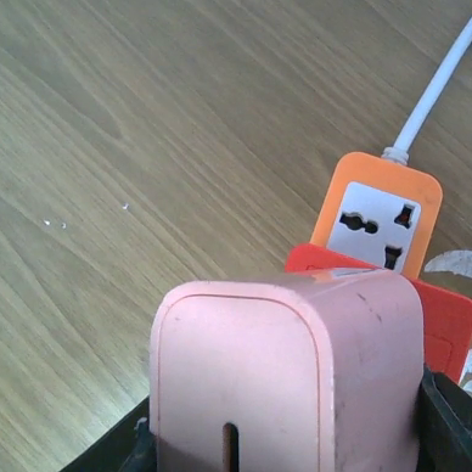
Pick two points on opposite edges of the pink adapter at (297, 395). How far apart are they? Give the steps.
Real size ≈ 4.6 cm
Opposite edges: (151, 395), (416, 395)
Size in the image = 416 - 151 = 265 px
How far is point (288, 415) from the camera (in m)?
0.06
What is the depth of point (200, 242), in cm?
23.8
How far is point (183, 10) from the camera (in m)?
0.26
